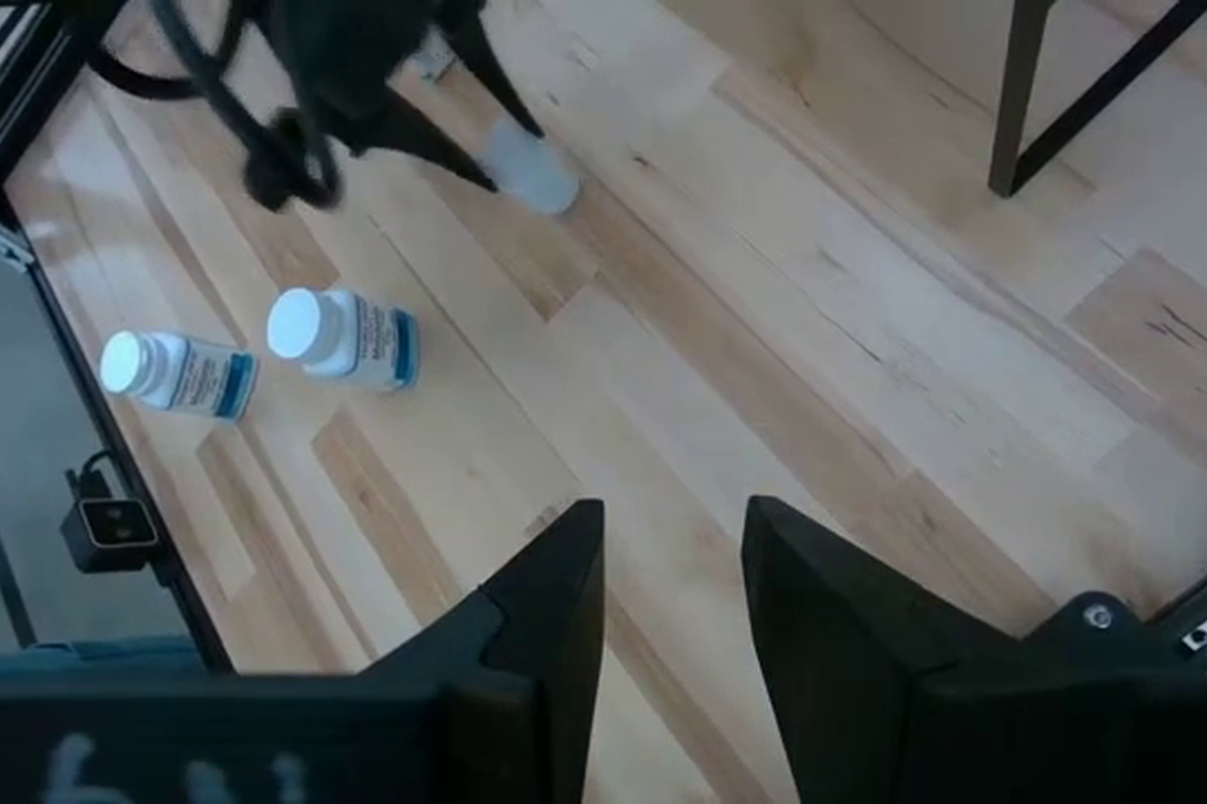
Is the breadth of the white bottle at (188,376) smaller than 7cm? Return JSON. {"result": true}
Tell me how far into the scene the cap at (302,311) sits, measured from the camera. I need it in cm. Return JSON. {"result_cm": 38.6}
